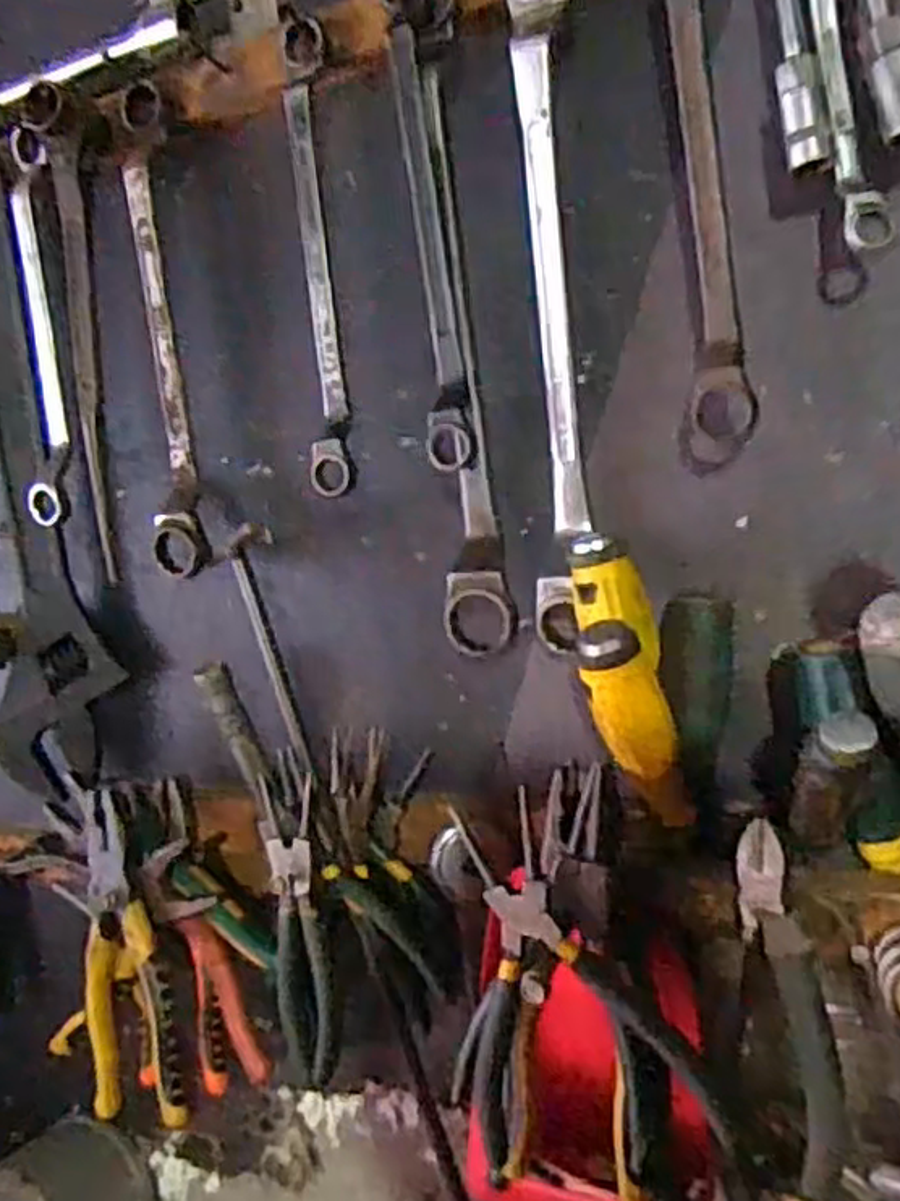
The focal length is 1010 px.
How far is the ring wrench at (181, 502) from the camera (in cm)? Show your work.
Edge pixels: (147, 146), (185, 578)
True size across the line of sight ≈ 26.4 cm
Apparent size = sqrt((185 - 147)^2 + (578 - 146)^2) = 434 px
Distance from the camera = focal length * true size / apparent size = 1010 * 26.4 / 434 = 61.4 cm
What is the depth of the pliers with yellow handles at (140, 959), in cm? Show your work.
Edge pixels: (107, 787), (144, 1084)
True size across the line of sight ≈ 17.8 cm
Apparent size = sqrt((144 - 107)^2 + (1084 - 787)^2) = 299 px
Distance from the camera = focal length * true size / apparent size = 1010 * 17.8 / 299 = 60.1 cm
